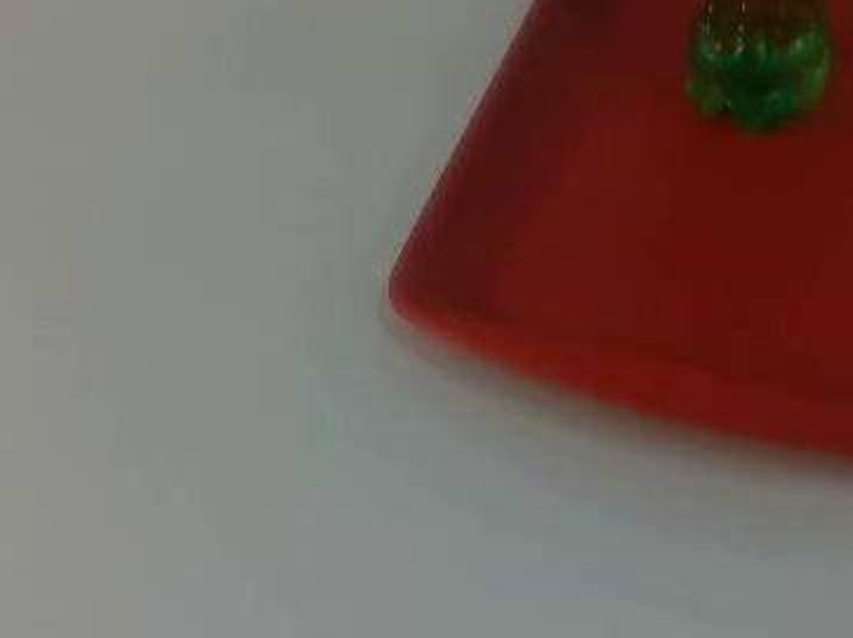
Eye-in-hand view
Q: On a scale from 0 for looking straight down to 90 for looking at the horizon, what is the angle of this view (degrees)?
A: 43
